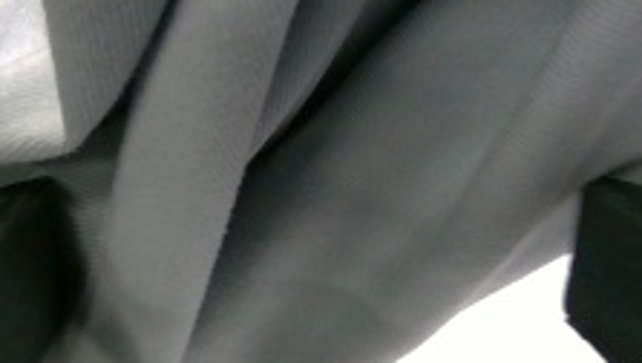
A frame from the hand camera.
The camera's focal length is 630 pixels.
Q1. Give the pixel coordinates of the garment.
A1. x=344, y=99

